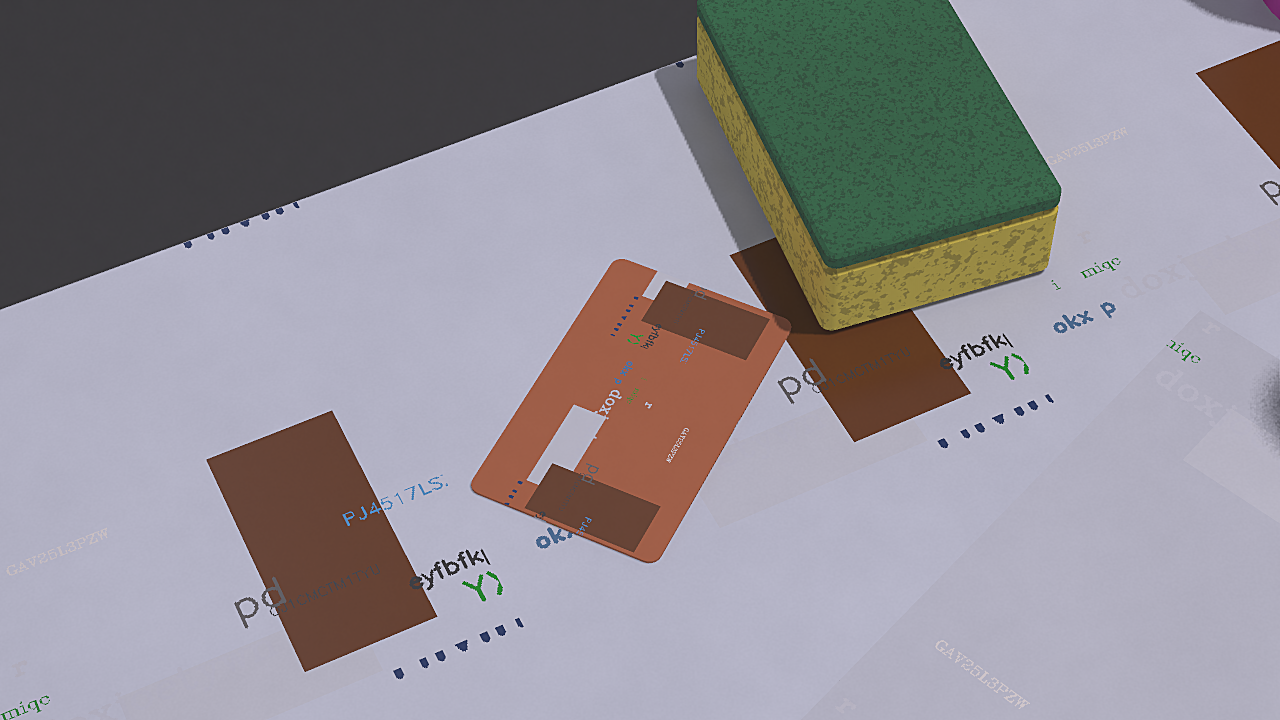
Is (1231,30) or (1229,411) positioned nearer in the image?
(1229,411)

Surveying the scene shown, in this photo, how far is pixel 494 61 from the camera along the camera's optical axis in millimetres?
1609

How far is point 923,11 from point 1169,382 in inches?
4.96

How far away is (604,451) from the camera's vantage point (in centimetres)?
63.3

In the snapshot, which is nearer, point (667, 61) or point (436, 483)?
point (436, 483)

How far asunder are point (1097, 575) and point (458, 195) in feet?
0.687

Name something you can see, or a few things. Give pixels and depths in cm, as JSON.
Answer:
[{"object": "card", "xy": [632, 410], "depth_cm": 64.1}]

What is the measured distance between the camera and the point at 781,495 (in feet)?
2.050

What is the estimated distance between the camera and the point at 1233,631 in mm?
598

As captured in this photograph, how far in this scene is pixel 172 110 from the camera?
1587 mm

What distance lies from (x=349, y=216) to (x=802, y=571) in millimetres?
170

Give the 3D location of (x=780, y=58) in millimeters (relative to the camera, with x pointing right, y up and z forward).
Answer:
(39, 83, 673)

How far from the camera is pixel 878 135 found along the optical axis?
655 millimetres

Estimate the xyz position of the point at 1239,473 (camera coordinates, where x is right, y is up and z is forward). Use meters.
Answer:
(0.154, -0.029, 0.626)

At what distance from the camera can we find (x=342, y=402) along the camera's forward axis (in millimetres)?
645

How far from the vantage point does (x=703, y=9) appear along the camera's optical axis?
2.249ft

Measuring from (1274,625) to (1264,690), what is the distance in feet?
0.062

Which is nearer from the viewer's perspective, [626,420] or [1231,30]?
[626,420]
